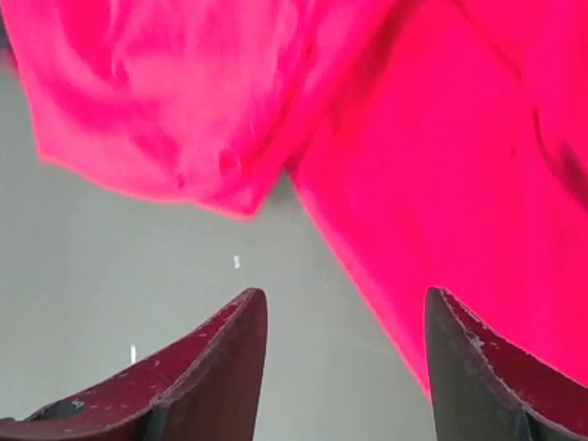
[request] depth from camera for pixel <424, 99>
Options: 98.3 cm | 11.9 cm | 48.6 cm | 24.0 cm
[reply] 24.0 cm
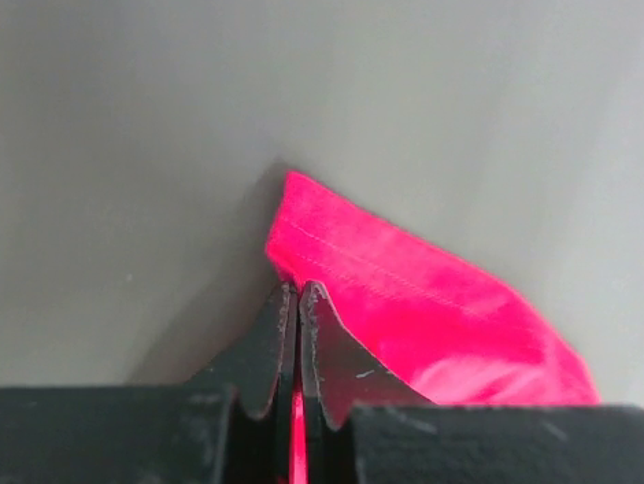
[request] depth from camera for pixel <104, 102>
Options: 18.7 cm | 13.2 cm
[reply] 13.2 cm
